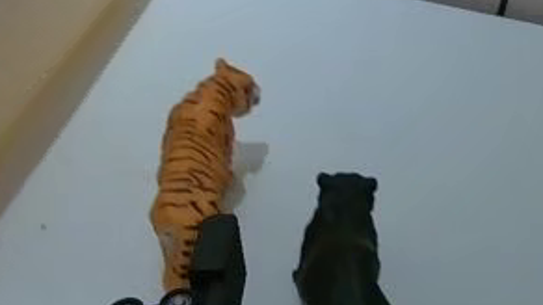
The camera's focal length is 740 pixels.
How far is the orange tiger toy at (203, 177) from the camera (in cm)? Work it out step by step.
Physical span ≈ 2.2 cm
Edges: (163, 163), (226, 185)
Span in pixels = sqrt((226 - 163)^2 + (185 - 163)^2) = 67 px
Distance from the camera = focal length * physical span / span in pixels = 740 * 2.2 / 67 = 24.3 cm
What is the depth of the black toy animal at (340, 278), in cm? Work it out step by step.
Physical span ≈ 2.9 cm
Edges: (296, 284), (378, 274)
Span in pixels = sqrt((378 - 296)^2 + (284 - 274)^2) = 83 px
Distance from the camera = focal length * physical span / span in pixels = 740 * 2.9 / 83 = 25.9 cm
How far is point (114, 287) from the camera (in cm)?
26.2
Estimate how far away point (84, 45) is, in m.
0.361
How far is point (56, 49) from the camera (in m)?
0.325
